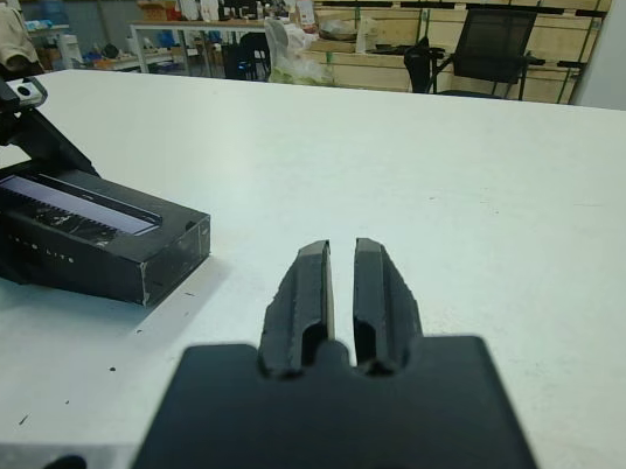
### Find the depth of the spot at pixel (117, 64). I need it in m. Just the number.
3.797

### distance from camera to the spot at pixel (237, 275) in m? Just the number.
0.191

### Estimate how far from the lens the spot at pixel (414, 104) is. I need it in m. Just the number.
0.539

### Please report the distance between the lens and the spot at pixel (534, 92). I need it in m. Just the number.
2.294

